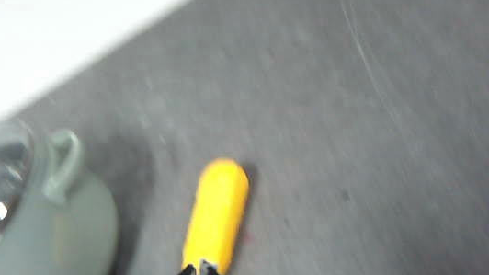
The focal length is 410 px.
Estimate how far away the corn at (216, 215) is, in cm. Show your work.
Real size ~ 4.5 cm
Edges: (192, 210), (241, 221)
Size in pixels = sqrt((241 - 192)**2 + (221 - 210)**2) = 50 px
Distance from the camera = focal length * real size / size in pixels = 410 * 4.5 / 50 = 36.9 cm
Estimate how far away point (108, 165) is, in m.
0.53
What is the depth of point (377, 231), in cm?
30.9
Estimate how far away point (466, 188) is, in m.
0.29
